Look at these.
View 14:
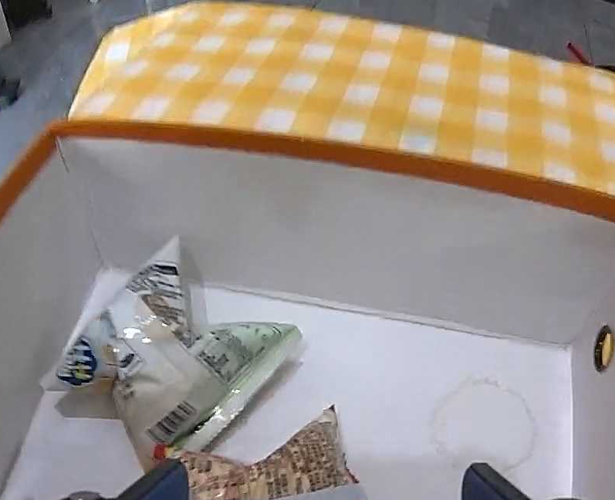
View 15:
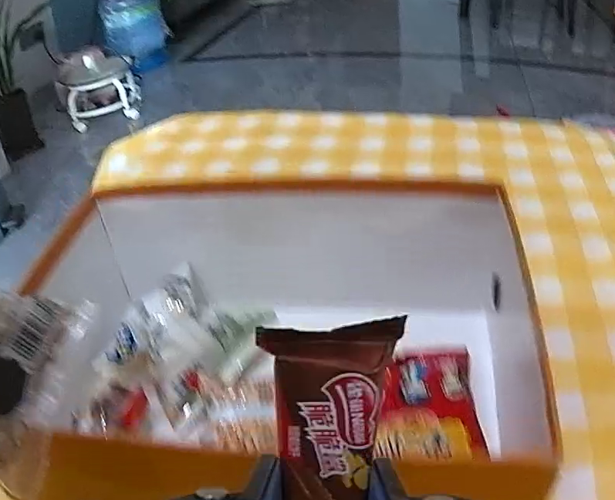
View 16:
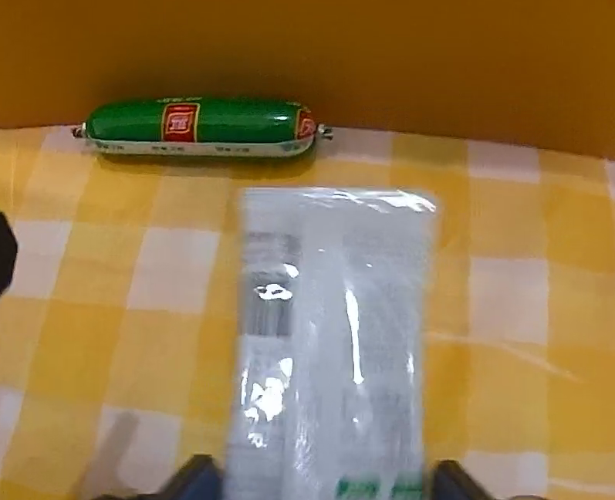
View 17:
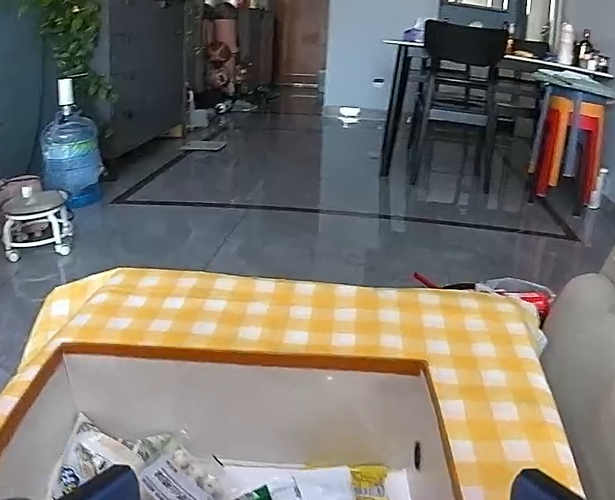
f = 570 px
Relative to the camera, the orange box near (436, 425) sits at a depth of 370 mm.
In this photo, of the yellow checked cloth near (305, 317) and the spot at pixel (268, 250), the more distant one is the spot at pixel (268, 250).
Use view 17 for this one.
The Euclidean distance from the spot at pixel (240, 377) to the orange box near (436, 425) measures 156 mm.
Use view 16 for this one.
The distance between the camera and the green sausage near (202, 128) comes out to 196 mm.
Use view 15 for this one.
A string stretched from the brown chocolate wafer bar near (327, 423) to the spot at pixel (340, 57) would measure 2355 mm.
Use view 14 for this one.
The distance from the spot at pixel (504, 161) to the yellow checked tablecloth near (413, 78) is 133 mm.
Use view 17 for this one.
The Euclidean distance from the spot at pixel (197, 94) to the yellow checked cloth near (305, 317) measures 4178 mm.
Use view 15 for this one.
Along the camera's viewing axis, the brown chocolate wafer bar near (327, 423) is 127 mm out.
